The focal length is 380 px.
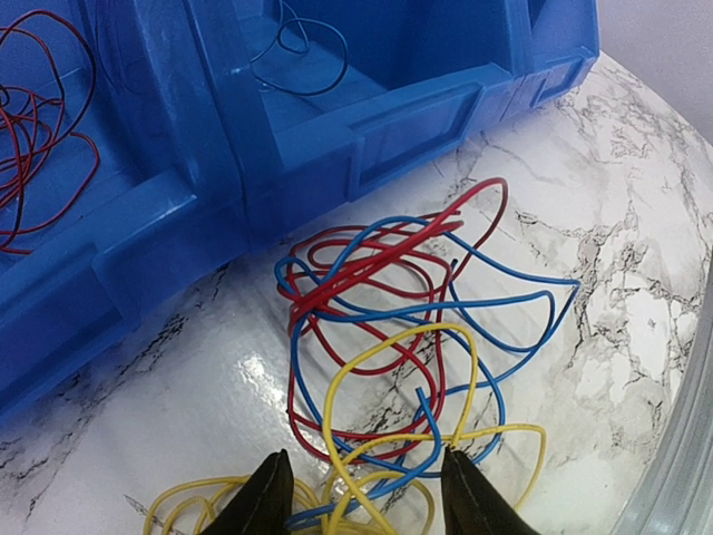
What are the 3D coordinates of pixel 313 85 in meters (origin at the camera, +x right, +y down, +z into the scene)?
(-0.030, -0.115, 0.207)

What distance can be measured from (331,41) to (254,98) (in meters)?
0.18

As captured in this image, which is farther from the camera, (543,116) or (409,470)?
(543,116)

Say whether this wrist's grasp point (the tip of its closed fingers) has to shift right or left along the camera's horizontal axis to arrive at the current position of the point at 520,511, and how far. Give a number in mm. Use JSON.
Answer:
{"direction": "right", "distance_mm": 56}

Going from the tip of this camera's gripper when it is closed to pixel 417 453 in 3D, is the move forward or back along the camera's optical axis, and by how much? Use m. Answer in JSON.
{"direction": "forward", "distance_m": 0.024}

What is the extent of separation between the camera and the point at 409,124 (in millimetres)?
129

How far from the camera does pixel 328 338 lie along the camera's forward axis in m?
0.13

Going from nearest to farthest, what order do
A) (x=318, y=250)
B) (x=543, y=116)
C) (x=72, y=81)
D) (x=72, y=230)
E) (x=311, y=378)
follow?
(x=72, y=230), (x=311, y=378), (x=318, y=250), (x=72, y=81), (x=543, y=116)

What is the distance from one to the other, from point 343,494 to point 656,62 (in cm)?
70.1

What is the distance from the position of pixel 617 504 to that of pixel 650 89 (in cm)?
56.6

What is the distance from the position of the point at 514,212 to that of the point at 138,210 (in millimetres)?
170

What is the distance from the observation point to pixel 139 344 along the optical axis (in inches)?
4.60

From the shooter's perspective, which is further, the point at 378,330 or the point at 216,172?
the point at 378,330

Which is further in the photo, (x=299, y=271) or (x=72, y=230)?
(x=299, y=271)

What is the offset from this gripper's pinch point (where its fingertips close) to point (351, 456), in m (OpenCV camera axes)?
(-0.005, 0.003, 0.015)

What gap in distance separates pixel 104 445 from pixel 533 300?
17.9cm

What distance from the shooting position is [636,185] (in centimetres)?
23.2

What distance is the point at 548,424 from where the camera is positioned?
128 millimetres

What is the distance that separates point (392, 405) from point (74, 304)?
0.336ft

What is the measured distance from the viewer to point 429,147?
0.15 meters

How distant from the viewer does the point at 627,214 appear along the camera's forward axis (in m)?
0.21

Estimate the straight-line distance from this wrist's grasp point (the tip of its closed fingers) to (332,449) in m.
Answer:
0.01

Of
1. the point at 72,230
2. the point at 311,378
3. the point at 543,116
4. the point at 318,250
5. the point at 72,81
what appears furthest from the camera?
the point at 543,116

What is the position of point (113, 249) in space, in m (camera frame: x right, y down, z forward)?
(-0.055, -0.006, 0.071)

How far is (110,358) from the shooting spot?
11.2cm

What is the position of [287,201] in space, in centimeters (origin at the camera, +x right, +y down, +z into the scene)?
(-2.2, -2.2, 10.8)

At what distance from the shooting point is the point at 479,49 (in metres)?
0.16
